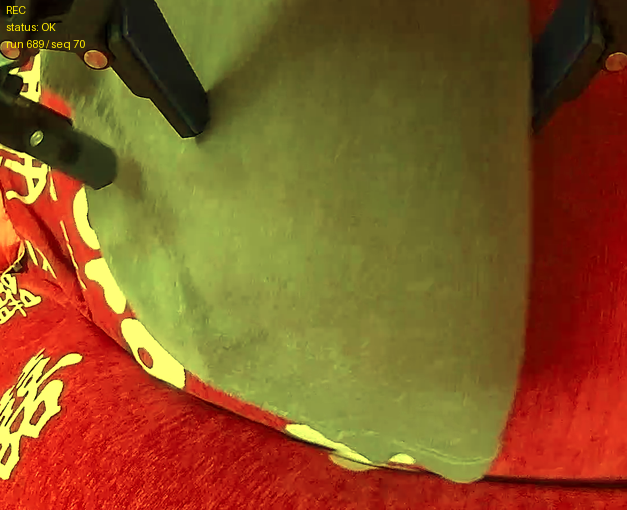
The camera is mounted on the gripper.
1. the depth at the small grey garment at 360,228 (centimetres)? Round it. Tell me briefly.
It's about 11 centimetres away.
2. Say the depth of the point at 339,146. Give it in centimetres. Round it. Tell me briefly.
10 centimetres.
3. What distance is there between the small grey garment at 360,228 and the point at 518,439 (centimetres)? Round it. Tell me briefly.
I'd say 15 centimetres.
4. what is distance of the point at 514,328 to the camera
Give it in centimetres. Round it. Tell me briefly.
Approximately 10 centimetres.
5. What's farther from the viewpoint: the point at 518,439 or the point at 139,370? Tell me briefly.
That would be the point at 139,370.
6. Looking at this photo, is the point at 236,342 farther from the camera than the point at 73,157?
yep
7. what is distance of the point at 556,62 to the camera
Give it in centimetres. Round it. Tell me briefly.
Looks like 6 centimetres.
